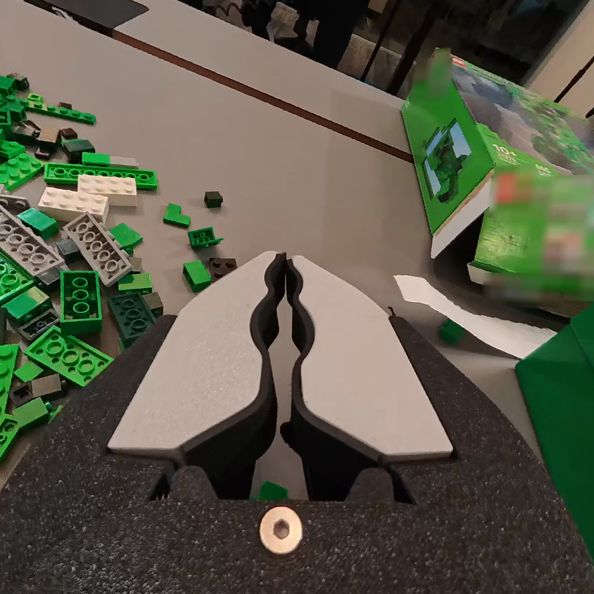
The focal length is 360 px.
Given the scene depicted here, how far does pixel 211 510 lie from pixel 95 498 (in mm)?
20

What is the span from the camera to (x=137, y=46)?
35.4cm

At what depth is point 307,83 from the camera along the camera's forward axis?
16.77 inches

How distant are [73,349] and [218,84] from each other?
0.31 metres

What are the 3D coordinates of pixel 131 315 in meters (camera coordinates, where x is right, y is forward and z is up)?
(-0.080, 0.168, -0.009)

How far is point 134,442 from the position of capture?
0.210 feet

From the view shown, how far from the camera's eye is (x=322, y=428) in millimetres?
68

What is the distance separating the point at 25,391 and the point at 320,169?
27.1 centimetres

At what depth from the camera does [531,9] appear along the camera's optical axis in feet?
9.67

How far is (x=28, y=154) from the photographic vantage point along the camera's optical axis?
0.711 feet

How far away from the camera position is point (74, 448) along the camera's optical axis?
0.205 feet

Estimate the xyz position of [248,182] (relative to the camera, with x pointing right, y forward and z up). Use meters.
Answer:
(-0.039, 0.274, 0.090)

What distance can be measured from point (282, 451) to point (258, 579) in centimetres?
12.6

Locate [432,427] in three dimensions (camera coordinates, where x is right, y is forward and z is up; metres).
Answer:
(0.025, 0.069, -0.025)

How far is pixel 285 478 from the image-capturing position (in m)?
0.16

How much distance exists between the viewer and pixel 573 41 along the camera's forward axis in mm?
3018

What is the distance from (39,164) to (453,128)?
12.95 inches
